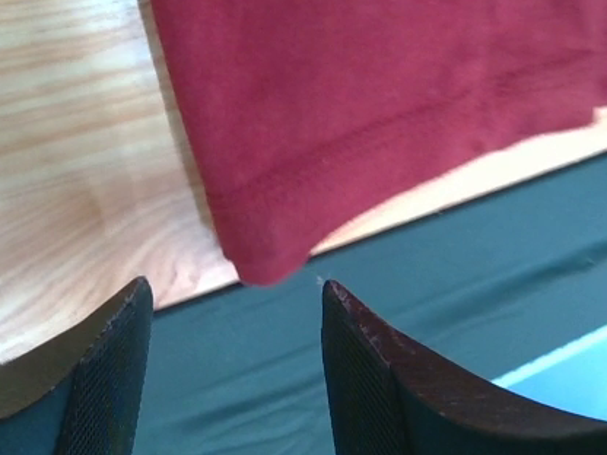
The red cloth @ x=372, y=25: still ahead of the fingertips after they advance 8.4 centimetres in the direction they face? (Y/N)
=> N
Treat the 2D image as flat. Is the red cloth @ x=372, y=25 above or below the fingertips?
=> above
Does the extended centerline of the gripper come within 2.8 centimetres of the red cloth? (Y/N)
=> N
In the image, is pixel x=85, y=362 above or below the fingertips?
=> below
